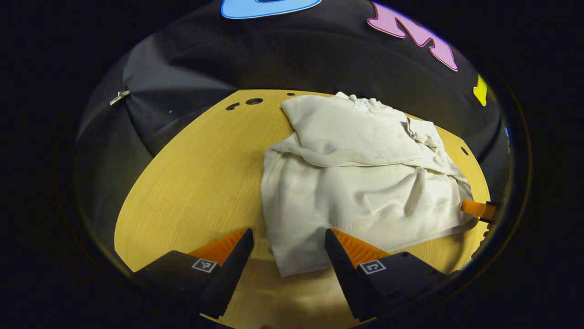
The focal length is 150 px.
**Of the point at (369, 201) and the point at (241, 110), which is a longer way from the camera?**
point at (241, 110)

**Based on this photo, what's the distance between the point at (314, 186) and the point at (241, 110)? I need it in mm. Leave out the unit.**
309

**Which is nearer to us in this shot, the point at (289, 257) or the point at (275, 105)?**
point at (289, 257)

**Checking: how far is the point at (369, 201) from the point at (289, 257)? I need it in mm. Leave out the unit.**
134

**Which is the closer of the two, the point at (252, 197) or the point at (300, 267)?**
point at (300, 267)

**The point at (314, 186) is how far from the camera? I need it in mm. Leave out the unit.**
203

